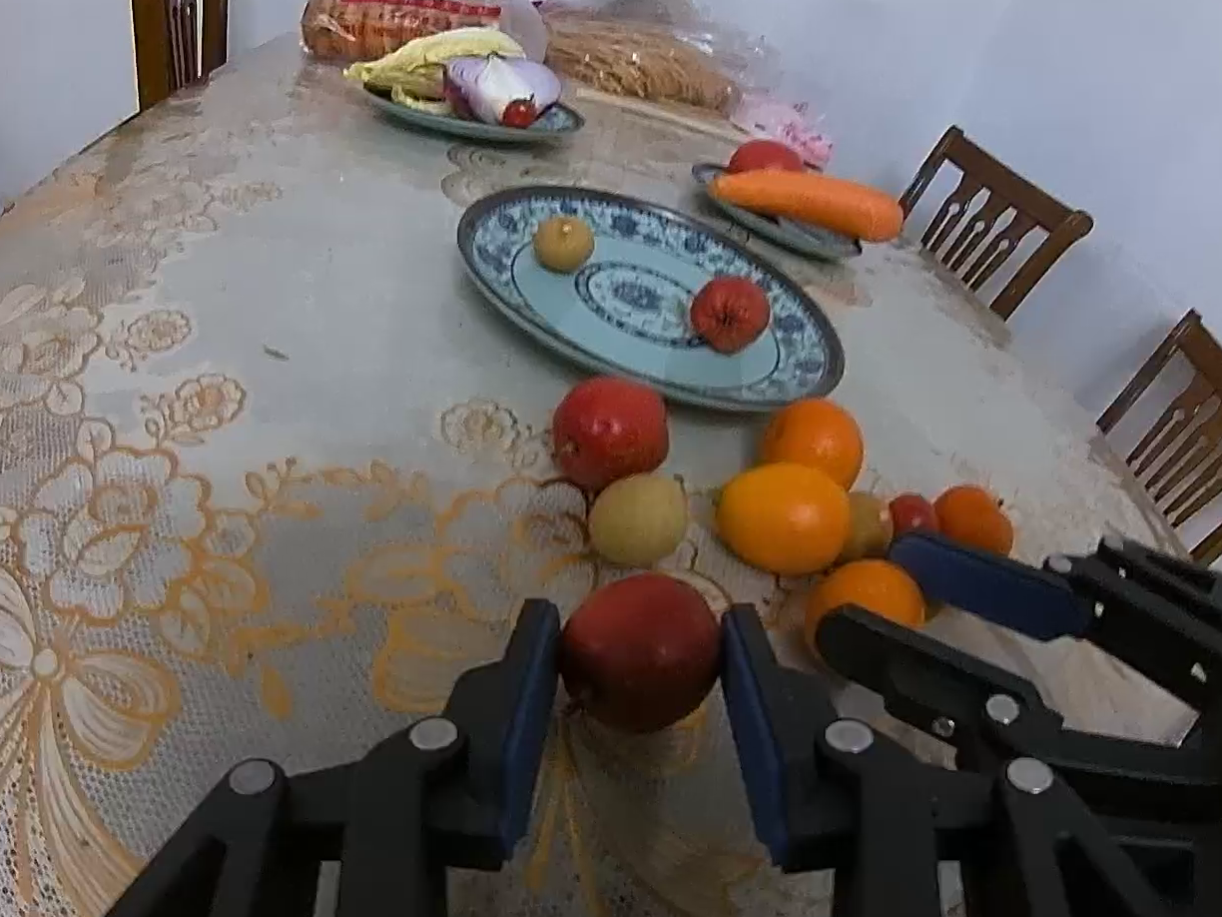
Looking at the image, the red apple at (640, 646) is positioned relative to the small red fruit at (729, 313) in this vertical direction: down.
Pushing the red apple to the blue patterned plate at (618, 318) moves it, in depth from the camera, farther
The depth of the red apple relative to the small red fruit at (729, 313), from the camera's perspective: closer.
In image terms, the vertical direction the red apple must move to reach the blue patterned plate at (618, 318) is up.
